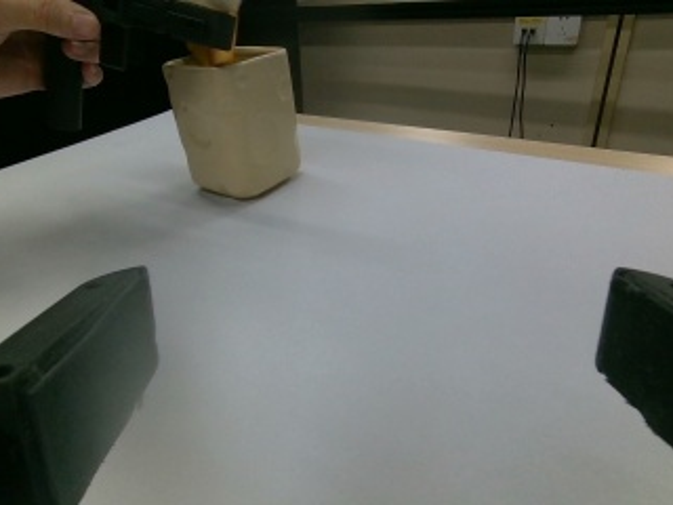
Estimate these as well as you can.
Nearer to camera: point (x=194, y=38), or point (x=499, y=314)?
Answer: point (x=499, y=314)
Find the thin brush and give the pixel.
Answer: I'd need a view that shows the thin brush, and this one doesn't.
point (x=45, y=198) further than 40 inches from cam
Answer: nope
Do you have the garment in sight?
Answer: nope
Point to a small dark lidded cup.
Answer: This image doesn't seem to have a small dark lidded cup in it.
